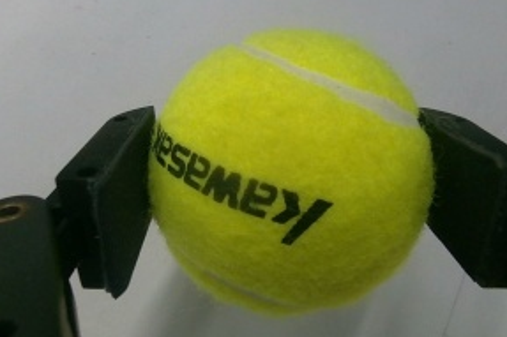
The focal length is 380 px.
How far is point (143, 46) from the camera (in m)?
0.18
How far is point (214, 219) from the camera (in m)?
0.09
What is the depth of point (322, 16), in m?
0.20
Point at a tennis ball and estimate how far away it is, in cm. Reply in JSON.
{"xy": [292, 180], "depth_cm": 7.9}
